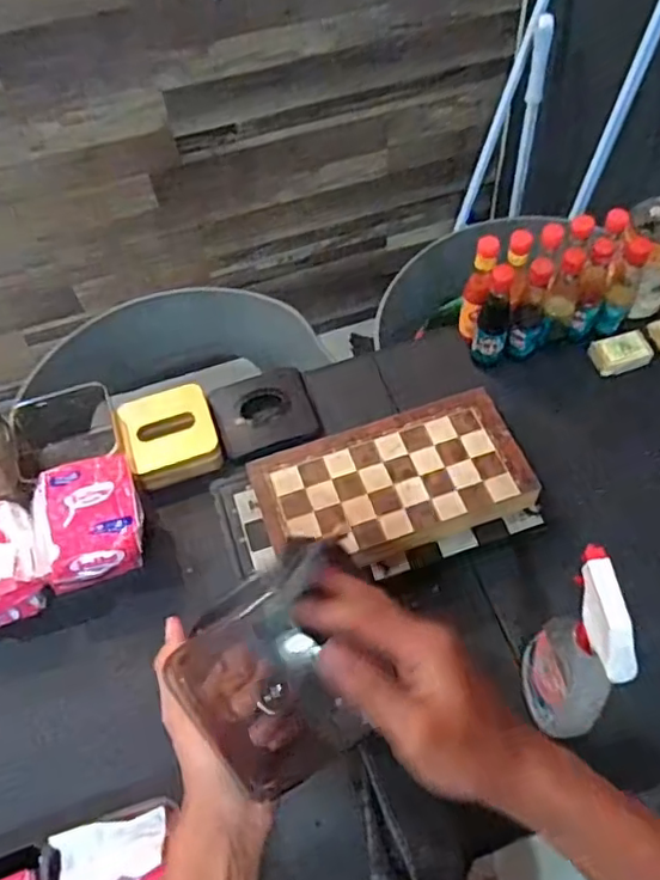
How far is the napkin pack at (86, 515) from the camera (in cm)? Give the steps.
Edge pixels: (86, 458), (86, 587)
True span ≈ 14.1 cm
Apparent span = 587 − 458 = 129 px
Focal length ≈ 700 px
Depth = focal length × true span / apparent span = 700 × 14.1 / 129 = 76.5 cm
